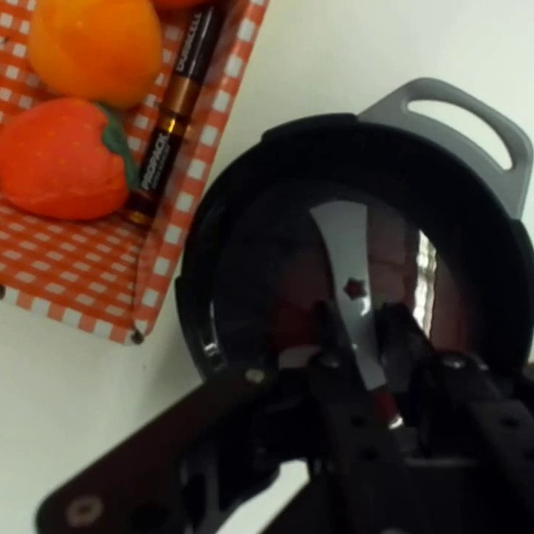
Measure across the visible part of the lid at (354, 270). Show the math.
Real span ≈ 7.8 cm
Edges: (214, 276), (448, 267)
Apparent span = √((448 − 214)² + (276 − 267)²) = 234 px
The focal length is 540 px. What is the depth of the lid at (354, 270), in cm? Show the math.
Depth = focal length × real span ÷ apparent span = 540 × 7.8 ÷ 234 = 18.0 cm
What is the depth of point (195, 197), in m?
0.165
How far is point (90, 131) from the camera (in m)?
0.202
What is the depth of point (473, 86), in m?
0.244
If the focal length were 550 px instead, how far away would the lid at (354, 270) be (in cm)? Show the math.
Depth = focal length × real span ÷ apparent span = 550 × 7.8 ÷ 234 = 18.3 cm
